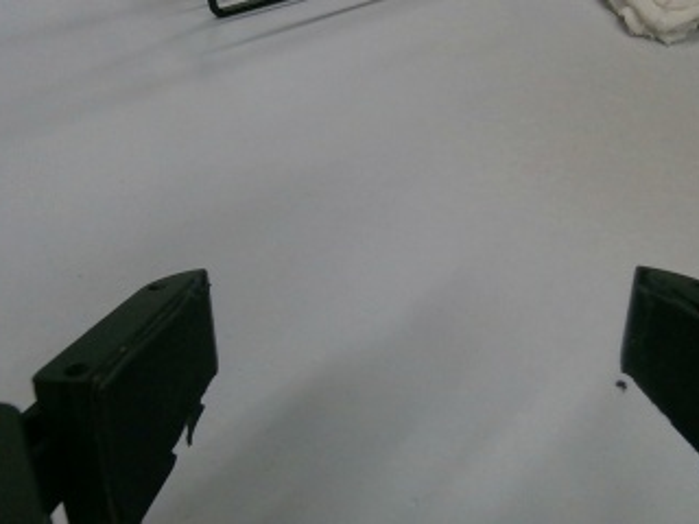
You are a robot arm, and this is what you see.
Q1. Which sits in front relative to the camera, pixel (x=636, y=114) or pixel (x=372, y=501)?
A1. pixel (x=372, y=501)

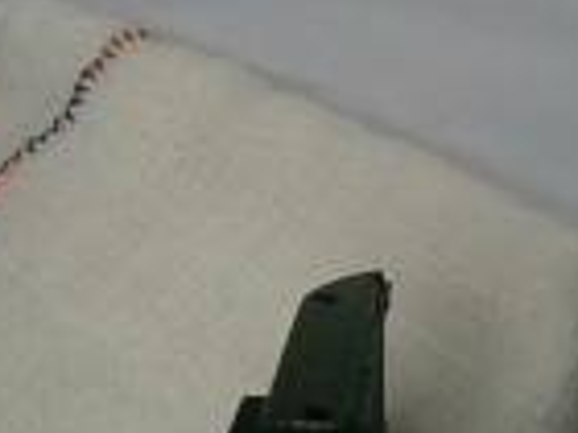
Q2. Which sits in front relative to the camera, the cloth at (x=18, y=336) or pixel (x=2, y=105)?
A2. the cloth at (x=18, y=336)

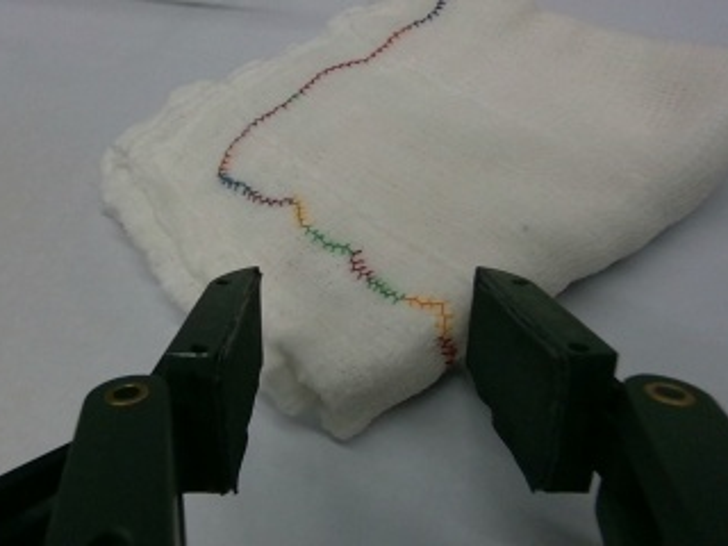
Q3. Which sits in front relative to the camera, pixel (x=137, y=392) or the cloth at (x=478, y=146)?
A3. pixel (x=137, y=392)

